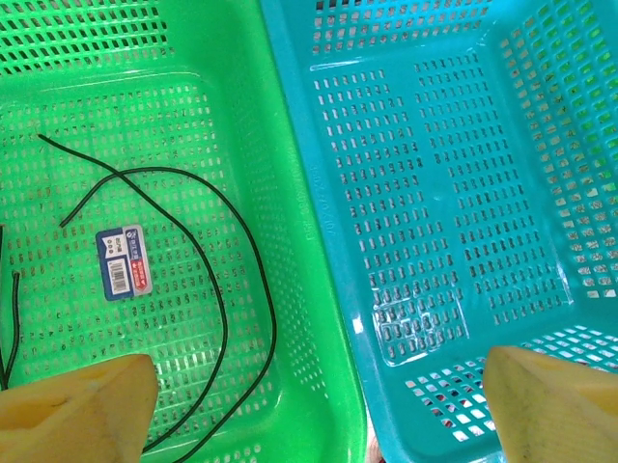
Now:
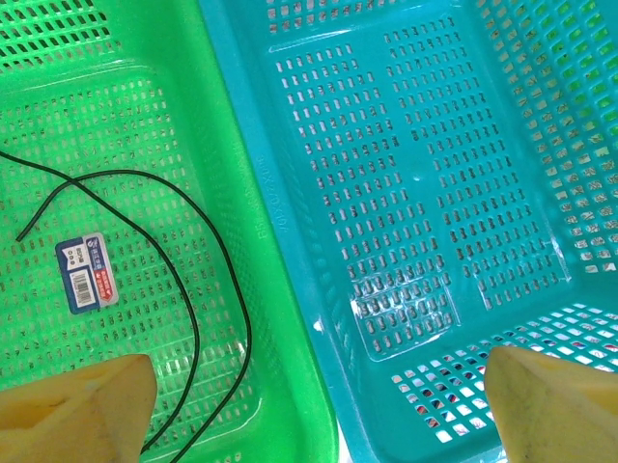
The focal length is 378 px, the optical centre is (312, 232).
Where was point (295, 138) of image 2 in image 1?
[328, 151]
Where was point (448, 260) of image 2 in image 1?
[462, 277]
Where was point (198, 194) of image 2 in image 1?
[235, 196]
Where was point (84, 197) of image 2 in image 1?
[127, 190]
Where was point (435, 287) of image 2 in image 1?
[449, 301]
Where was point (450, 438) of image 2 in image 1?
[467, 437]
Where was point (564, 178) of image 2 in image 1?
[572, 209]
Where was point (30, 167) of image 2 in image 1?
[77, 157]
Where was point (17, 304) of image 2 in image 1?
[54, 287]
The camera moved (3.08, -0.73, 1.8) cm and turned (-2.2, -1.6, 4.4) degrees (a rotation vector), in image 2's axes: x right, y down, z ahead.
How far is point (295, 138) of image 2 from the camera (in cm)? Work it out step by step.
In image 1: (328, 151)
Lens distortion: small
With the camera's turn undone = (328, 151) rotated by (2.2, 1.6, -4.4) degrees = (332, 134)
Disparity in x = 332 - 295 = 37 px
Pixels from centre = 332 - 312 = 20 px
Depth = (focal length × move right - pixels from centre × move ahead) / disparity = (378 × 3.08 - 20 × 1.8) / 37 = (1164.24 - 36) / 37 = 1128.24 / 37 = 30.5 cm
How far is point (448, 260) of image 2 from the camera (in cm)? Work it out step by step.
In image 1: (462, 277)
Lens distortion: small
With the camera's turn undone = (462, 277) rotated by (2.2, 1.6, -4.4) degrees = (476, 251)
Disparity in x = 476 - 448 = 28 px
Pixels from centre = 476 - 312 = 164 px
Depth = (focal length × move right - pixels from centre × move ahead) / disparity = (378 × 3.08 - 164 × 1.8) / 28 = (1164.24 - 295.2) / 28 = 869.04 / 28 = 31.0 cm
